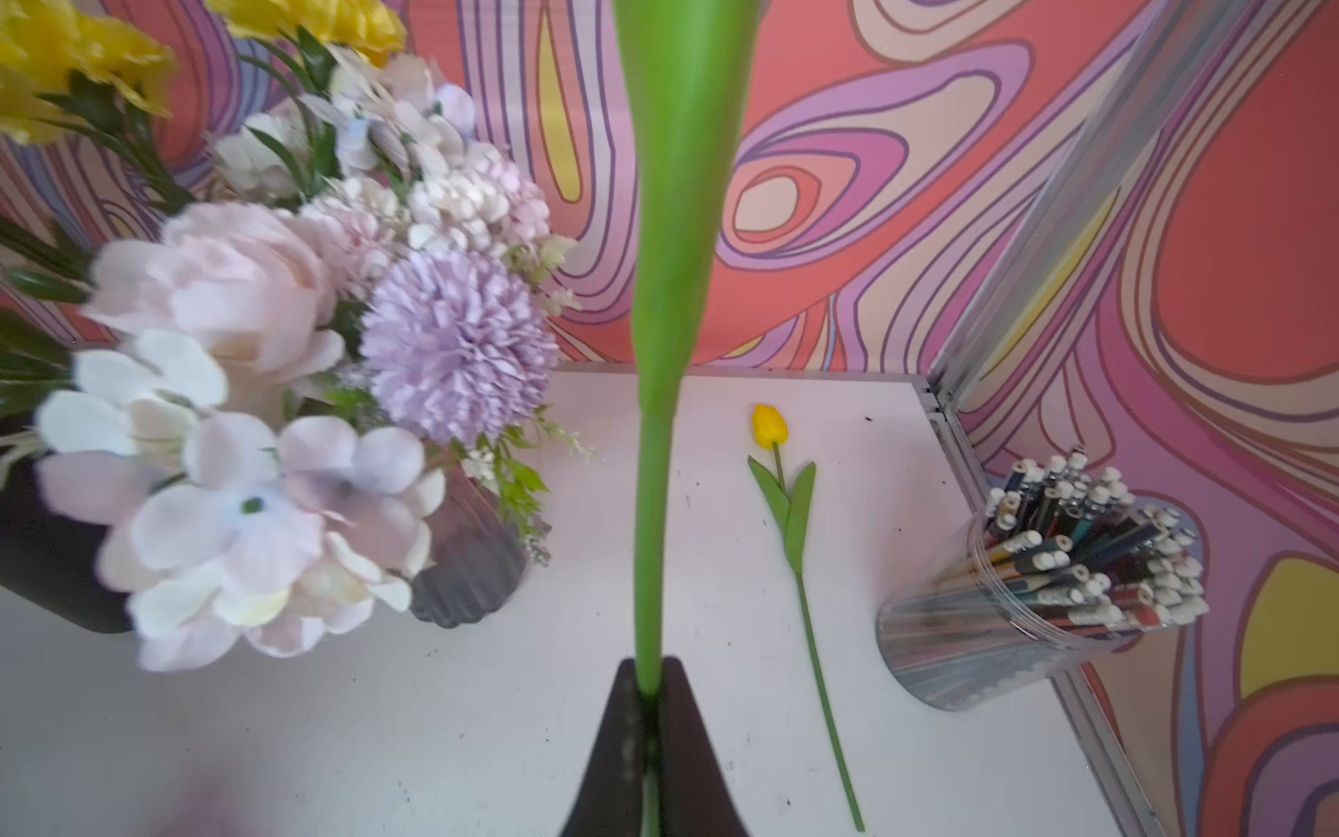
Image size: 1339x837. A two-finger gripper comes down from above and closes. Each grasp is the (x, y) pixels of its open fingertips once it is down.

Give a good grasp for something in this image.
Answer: [[741, 414], [794, 452]]

